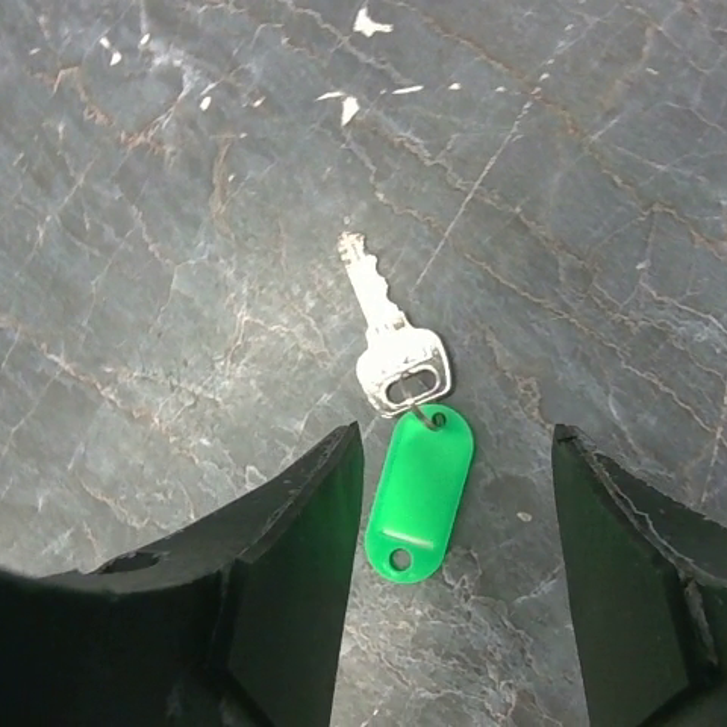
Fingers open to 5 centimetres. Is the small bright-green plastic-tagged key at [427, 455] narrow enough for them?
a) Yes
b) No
a
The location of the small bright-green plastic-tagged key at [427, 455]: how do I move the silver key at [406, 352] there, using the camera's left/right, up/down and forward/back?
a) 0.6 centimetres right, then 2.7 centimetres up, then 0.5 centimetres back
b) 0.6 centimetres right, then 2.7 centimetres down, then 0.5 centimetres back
b
